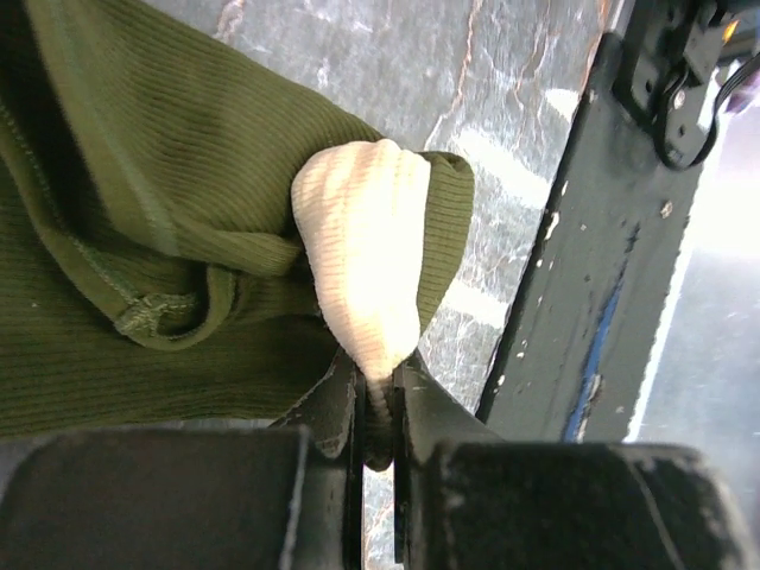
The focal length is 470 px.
**Lateral shift needed to align the end effector with the cream waistband seen at (356, 261)? Answer in a sentence.**
The TCP must translate sideways to align with the cream waistband seen at (356, 261), by 0.5 cm to the left.

**How far away does the cream waistband seen at (356, 261) sit from the point where this was shot? Answer in a sentence.**
From the lens, the cream waistband seen at (356, 261) is about 10.8 cm away.

